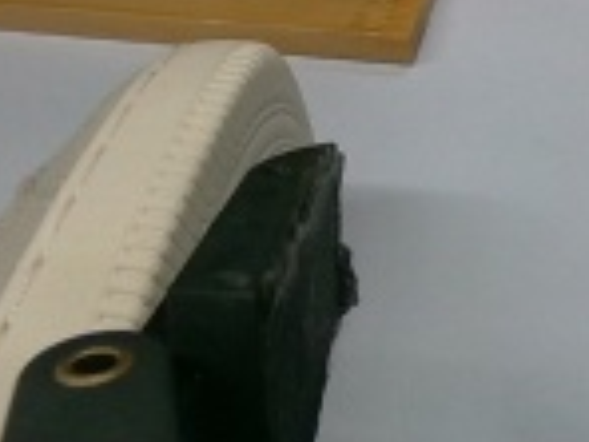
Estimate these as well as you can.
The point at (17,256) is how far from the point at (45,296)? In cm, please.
1.2cm.
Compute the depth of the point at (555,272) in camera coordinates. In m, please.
0.186m.
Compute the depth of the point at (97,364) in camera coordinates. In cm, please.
7.2cm.
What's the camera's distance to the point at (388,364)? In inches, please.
7.1in.
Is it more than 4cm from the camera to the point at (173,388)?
Yep.
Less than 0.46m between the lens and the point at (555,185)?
Yep.
